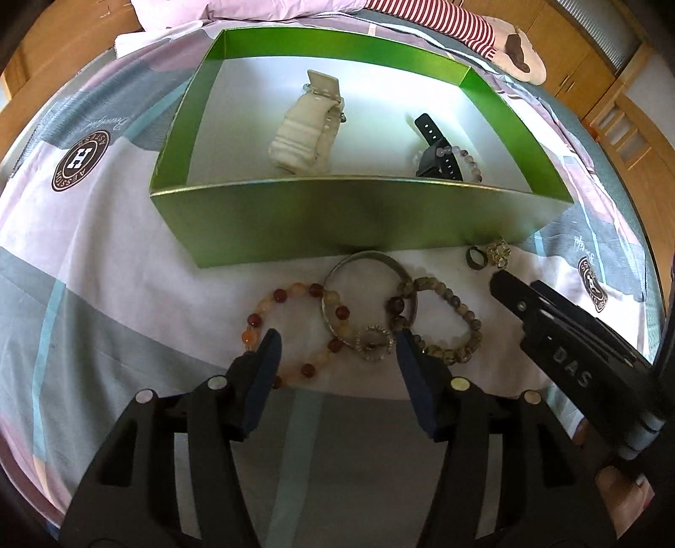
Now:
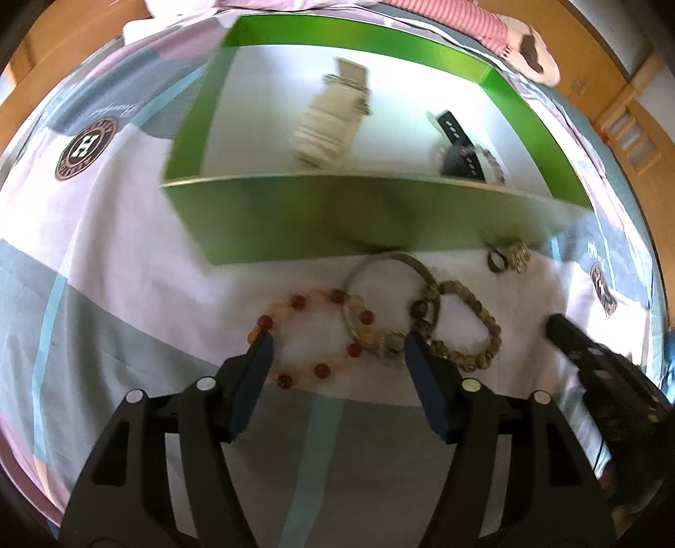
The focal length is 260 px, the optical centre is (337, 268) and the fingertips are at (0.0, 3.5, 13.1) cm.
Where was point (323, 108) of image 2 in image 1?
[297, 118]
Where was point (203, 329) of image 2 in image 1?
[193, 328]
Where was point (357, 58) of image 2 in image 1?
[332, 69]
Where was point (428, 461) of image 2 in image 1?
[411, 454]
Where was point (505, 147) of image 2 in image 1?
[484, 146]
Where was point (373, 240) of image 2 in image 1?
[351, 241]
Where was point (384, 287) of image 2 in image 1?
[361, 285]
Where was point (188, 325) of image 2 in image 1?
[178, 325]
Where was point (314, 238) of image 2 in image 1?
[294, 240]
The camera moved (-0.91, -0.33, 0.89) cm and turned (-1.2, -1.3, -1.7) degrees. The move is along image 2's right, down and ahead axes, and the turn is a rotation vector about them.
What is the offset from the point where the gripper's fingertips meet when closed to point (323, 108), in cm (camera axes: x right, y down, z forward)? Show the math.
Match in image 1: (297, 118)
Lens distortion: too large to triangulate
Estimated depth ~ 11.4 cm
Right of the camera ~ -0.7 cm
Down from the camera ~ -8.1 cm
Offset = (right, down, depth) - fingertips = (-0.7, -8.1, 11.4) - (0.0, 3.5, 13.1) = (-0.7, -11.6, -1.7) cm
Between the fingers? no
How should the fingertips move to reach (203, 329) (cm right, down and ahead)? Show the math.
Match in image 1: (193, 328)
Lens distortion: too large to triangulate
Estimated depth ~ 11.8 cm
Right of the camera ~ -6.8 cm
Down from the camera ~ 3.1 cm
Offset = (right, down, depth) - fingertips = (-6.8, 3.1, 11.8) - (0.0, 3.5, 13.1) = (-6.8, -0.4, -1.3) cm
Between the fingers? no
